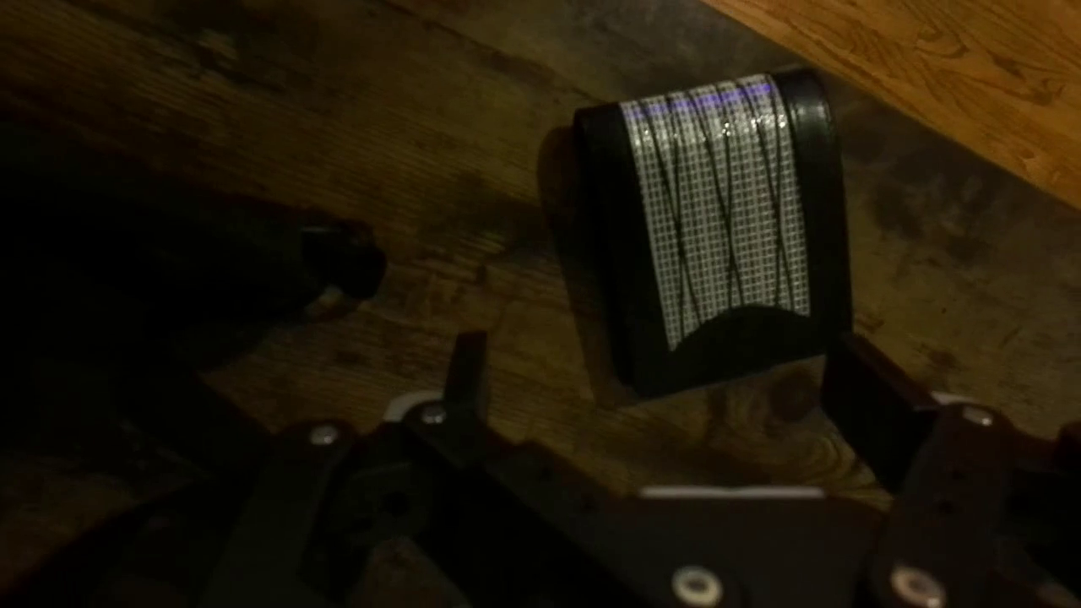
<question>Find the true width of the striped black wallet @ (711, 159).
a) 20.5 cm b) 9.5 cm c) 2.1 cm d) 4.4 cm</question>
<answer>b)</answer>
